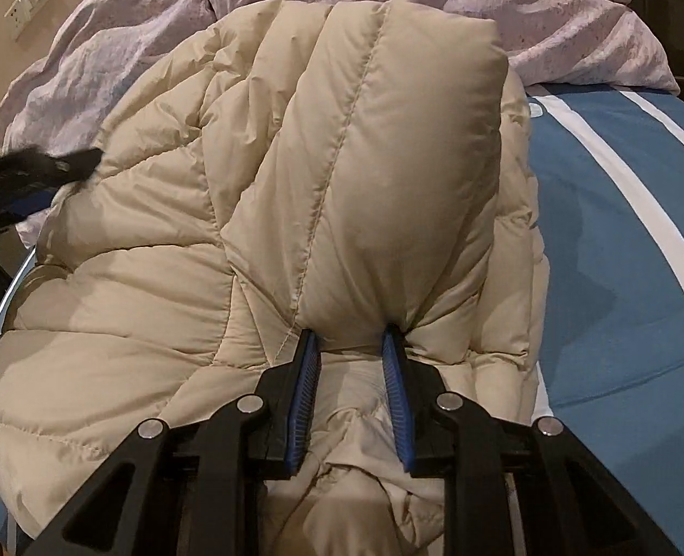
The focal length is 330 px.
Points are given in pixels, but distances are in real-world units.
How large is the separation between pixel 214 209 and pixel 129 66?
1.273ft

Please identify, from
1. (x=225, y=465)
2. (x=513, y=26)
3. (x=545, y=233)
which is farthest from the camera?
(x=513, y=26)

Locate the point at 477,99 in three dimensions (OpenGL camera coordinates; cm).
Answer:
(3.4, 4.4, -7.0)

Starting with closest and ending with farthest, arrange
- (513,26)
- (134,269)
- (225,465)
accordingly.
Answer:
(225,465)
(134,269)
(513,26)

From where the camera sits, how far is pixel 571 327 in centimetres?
12.6

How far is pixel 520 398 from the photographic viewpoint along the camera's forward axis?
0.091 meters

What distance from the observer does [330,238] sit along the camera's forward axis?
9.3cm

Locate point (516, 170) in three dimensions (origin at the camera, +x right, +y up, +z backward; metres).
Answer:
(0.063, 0.038, -0.105)

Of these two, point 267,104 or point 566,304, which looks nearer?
point 267,104

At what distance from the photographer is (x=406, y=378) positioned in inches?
3.33

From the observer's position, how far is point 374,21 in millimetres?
75

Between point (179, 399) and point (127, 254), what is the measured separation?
0.077 meters

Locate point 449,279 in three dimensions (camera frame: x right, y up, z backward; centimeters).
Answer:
(3.2, -0.1, -9.6)

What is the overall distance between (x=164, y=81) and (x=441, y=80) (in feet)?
0.475

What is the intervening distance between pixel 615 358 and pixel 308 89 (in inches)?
6.41

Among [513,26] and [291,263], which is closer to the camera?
[291,263]

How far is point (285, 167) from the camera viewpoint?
99 millimetres

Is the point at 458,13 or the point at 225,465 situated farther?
the point at 458,13

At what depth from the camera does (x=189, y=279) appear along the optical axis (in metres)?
0.126

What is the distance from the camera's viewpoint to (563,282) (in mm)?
141

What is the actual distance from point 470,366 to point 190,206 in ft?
0.406

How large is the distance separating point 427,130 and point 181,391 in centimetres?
11.4

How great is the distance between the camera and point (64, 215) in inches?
5.68
